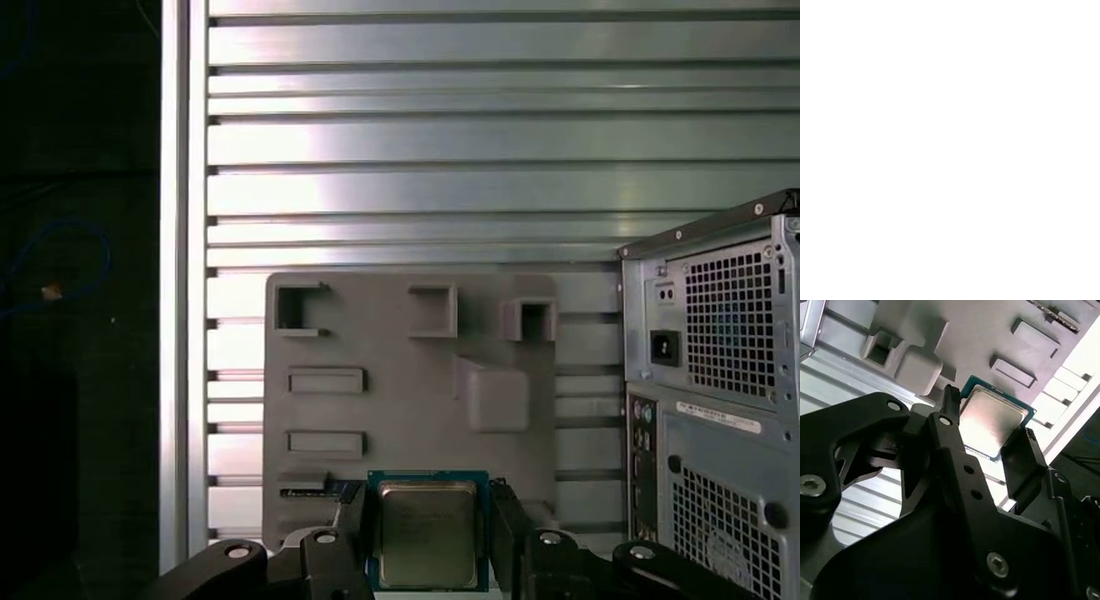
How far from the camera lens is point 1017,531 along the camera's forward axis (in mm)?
83

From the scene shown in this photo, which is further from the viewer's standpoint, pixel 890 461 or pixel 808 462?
pixel 890 461

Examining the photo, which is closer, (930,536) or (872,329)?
(930,536)

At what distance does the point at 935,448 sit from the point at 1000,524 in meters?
0.033

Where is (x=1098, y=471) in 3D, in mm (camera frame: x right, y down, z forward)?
(739, 105, 1422)

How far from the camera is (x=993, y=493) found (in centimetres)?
47.6

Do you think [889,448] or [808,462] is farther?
[889,448]

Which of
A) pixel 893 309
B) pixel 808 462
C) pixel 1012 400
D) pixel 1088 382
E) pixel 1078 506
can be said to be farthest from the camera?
pixel 1088 382

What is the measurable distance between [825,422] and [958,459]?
0.040 metres

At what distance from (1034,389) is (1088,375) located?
0.070m

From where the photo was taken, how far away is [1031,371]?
34.9cm

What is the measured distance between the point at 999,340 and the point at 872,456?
0.893 feet

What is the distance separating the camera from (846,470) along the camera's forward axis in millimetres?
95

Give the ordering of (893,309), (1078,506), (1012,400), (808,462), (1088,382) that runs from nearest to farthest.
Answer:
(808,462) → (1078,506) → (1012,400) → (893,309) → (1088,382)

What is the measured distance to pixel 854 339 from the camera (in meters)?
0.349

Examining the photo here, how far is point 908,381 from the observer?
0.221m

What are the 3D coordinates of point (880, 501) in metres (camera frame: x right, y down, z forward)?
(-0.117, 0.086, 0.501)

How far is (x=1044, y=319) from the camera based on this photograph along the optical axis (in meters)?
0.315

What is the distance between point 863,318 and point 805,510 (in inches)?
12.83

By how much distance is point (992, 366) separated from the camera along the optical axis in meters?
0.339

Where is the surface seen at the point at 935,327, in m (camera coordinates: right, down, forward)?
(-0.017, -0.140, 0.328)

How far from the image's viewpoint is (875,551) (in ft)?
0.206

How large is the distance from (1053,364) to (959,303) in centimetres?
13.2
